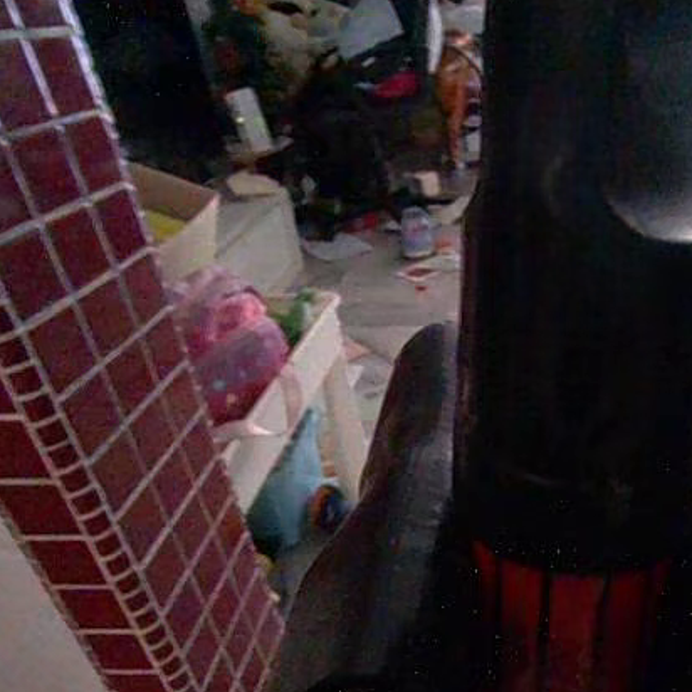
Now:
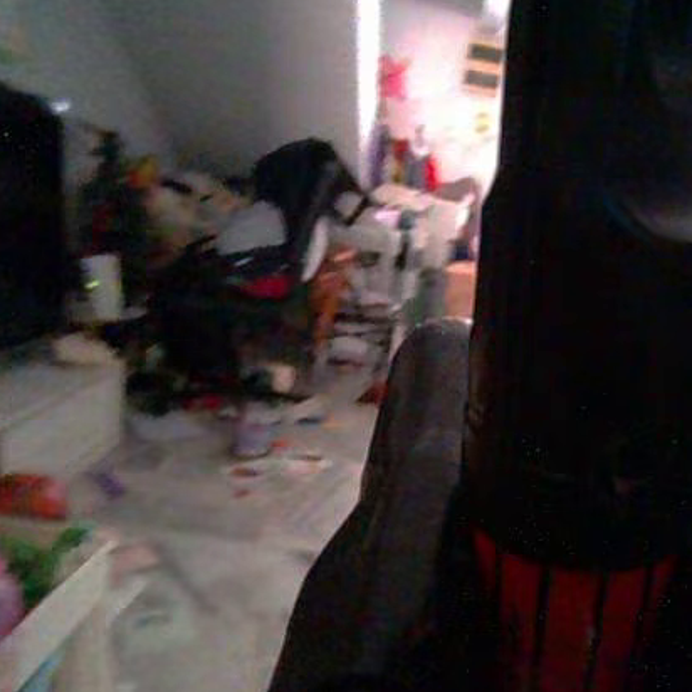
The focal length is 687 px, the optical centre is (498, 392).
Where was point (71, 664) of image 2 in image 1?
[331, 410]
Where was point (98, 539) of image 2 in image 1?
[324, 300]
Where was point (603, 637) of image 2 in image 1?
on the gripper
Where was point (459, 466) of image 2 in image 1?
on the gripper
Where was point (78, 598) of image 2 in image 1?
[324, 345]
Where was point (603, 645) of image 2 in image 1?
on the gripper
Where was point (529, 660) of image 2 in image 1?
on the gripper
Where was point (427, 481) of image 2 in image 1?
on the gripper
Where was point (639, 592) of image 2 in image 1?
on the gripper
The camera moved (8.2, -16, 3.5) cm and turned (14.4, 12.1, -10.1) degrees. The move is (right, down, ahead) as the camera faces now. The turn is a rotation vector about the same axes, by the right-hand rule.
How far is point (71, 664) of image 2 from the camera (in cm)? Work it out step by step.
Same point in image 1: (331, 410)
Lens distortion: small
Corrected for the turn = (331, 410) rotated by (-14.4, -12.1, 10.1) degrees = (140, 549)
Disparity in y = 549 − 664 = -115 px
Pixels from centre = 549 − 392 = 157 px
Depth = (focal length × move down − pixels from centre × move ahead) / disparity = (687 × (-16) − 157 × 3.5) / (-115) = (-10992 − 549.5) / (-115) = -11541.5 / (-115) = 100.4 cm
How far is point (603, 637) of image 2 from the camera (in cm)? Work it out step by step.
Same point in image 1: it moves with the camera, so can't triangulate
Depth ≈ 6.5 cm
